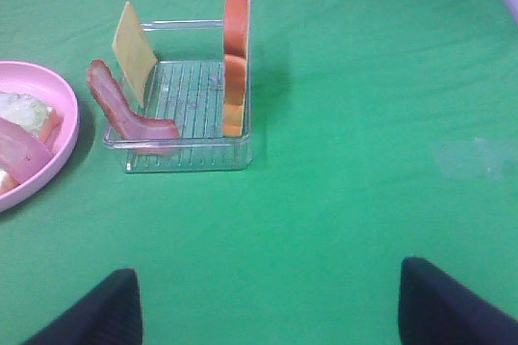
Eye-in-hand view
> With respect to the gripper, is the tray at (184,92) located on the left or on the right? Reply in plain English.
Left, judging by the image.
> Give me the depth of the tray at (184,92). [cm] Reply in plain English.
Roughly 54.4 cm.
